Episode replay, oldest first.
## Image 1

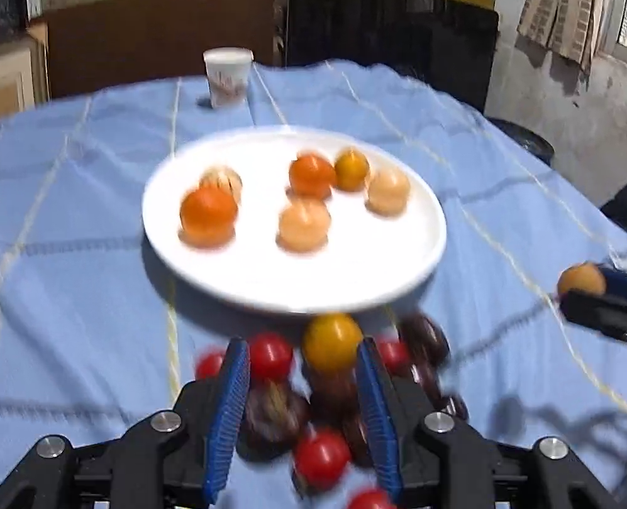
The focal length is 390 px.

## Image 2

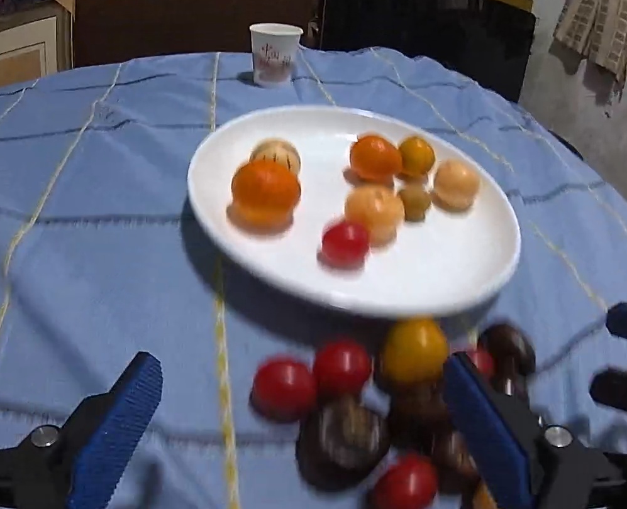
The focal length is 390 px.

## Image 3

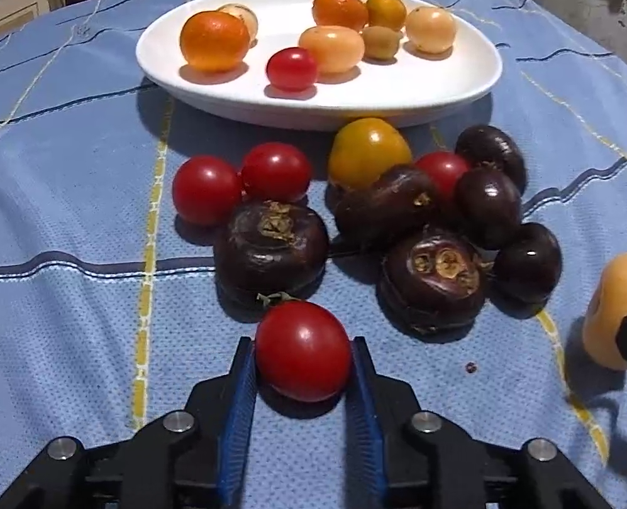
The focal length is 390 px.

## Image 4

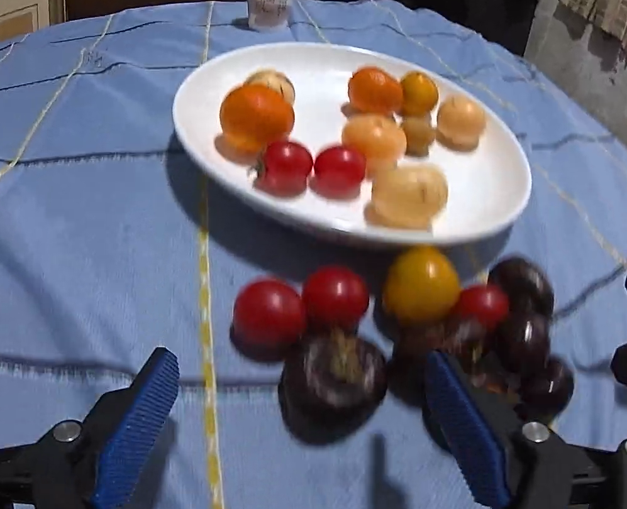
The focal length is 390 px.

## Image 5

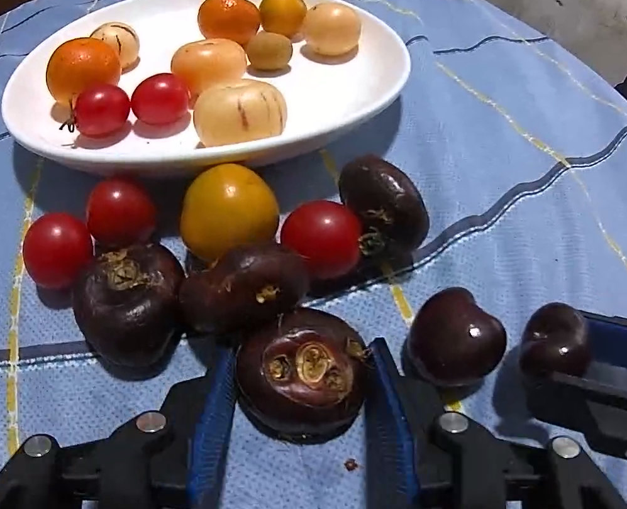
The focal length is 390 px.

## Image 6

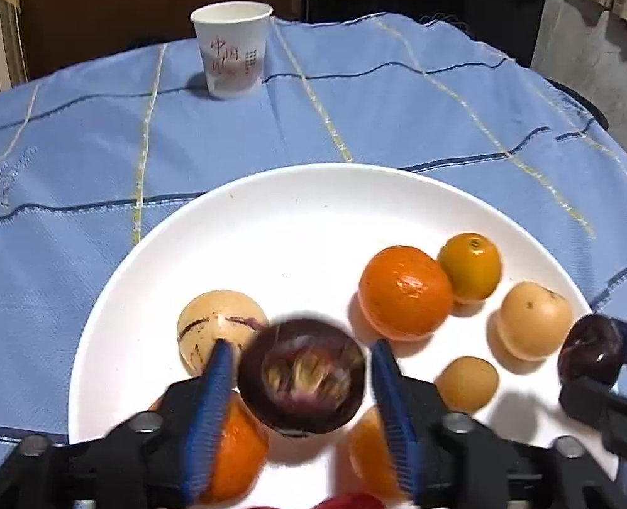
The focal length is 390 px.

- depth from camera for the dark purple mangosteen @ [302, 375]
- 104 mm
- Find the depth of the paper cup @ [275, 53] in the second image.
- 467 mm
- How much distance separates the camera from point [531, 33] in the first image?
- 1265 mm
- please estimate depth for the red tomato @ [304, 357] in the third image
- 106 mm
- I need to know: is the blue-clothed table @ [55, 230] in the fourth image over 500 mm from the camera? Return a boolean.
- false
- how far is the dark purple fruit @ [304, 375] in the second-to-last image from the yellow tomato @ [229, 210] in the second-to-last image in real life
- 60 mm
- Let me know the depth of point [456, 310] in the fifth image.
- 117 mm
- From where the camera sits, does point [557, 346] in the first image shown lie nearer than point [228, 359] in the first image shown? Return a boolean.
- false
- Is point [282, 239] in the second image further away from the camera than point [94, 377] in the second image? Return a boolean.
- true
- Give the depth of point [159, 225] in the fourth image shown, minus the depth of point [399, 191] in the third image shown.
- 79 mm
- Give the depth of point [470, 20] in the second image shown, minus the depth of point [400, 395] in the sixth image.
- 1175 mm
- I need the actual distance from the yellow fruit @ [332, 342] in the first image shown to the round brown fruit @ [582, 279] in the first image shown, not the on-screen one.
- 143 mm
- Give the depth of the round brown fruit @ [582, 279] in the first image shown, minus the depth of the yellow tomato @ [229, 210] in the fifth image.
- 25 mm
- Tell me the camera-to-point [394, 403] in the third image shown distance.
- 88 mm
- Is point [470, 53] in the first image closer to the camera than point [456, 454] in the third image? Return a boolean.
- false
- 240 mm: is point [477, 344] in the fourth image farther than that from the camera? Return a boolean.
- false
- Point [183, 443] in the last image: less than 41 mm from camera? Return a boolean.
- false
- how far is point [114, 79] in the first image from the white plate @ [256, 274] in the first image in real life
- 1234 mm
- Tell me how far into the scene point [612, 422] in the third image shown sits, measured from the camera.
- 107 mm
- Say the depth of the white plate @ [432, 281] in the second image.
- 259 mm
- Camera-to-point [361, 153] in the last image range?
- 300 mm
